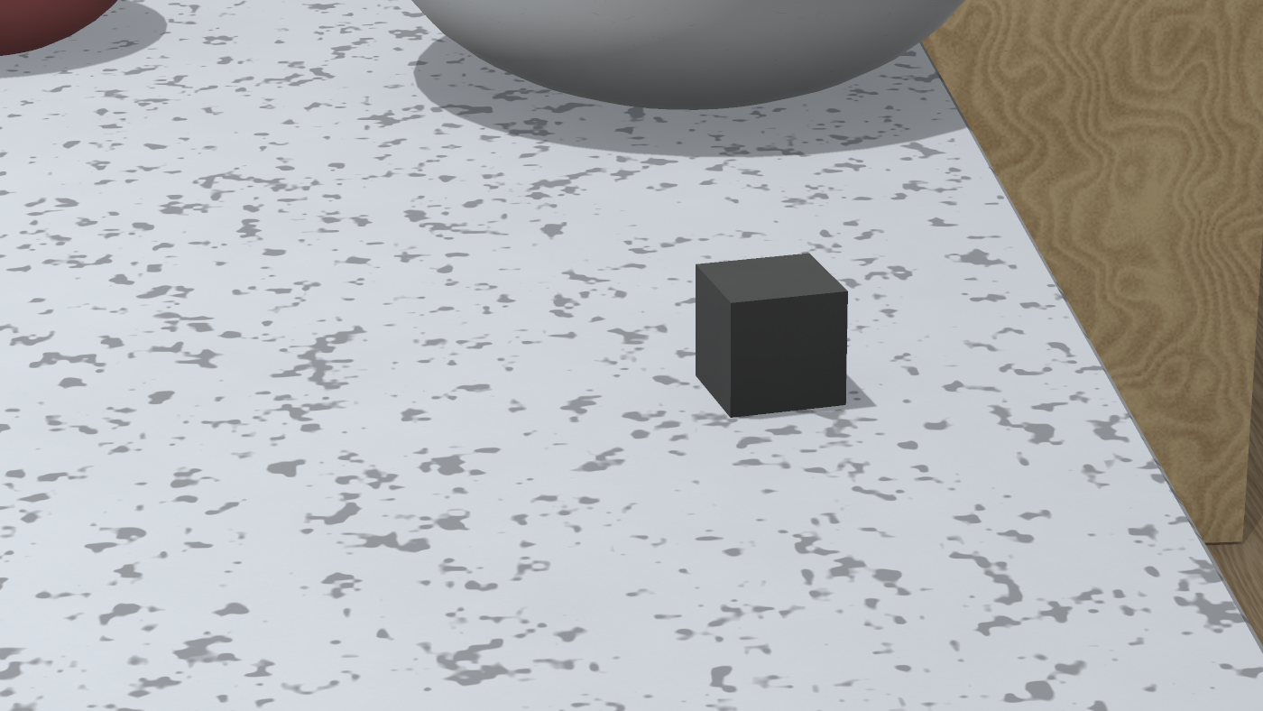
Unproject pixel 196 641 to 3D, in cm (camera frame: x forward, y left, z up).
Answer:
(63.0, 8.5, -5.6)

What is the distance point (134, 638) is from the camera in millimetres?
632

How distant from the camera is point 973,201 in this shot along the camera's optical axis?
0.884 metres

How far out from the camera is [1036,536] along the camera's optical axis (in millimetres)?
674

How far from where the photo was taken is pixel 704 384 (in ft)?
2.480

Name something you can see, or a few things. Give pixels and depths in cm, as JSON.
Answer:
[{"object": "block", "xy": [770, 335], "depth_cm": 73.3}]

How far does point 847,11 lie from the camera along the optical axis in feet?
3.007

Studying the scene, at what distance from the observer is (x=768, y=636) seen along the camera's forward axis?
630mm

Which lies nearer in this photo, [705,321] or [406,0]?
[705,321]

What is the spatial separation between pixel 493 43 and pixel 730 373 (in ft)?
0.773

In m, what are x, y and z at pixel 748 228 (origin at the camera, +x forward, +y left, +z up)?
(0.864, -0.031, 0.034)

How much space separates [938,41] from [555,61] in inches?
66.94

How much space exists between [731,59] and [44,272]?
0.207 meters

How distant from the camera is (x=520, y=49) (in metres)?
0.934

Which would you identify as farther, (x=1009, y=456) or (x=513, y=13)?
(x=513, y=13)

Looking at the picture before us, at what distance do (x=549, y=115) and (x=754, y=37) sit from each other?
0.080m

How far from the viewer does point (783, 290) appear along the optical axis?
73.5 cm

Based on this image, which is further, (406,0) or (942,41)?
(942,41)
